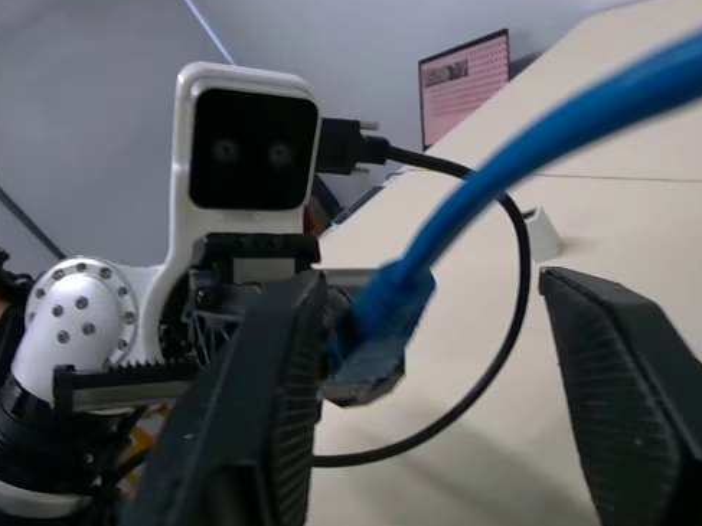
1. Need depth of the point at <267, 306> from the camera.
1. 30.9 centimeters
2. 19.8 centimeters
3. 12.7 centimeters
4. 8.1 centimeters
4
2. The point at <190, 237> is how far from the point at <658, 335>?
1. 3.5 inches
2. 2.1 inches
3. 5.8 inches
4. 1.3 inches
3
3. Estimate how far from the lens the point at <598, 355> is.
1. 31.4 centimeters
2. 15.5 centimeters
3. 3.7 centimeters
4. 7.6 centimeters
4
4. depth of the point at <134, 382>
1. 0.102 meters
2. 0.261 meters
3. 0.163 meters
3
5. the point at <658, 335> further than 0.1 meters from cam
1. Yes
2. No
2
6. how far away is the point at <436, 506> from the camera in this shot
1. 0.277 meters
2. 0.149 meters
1
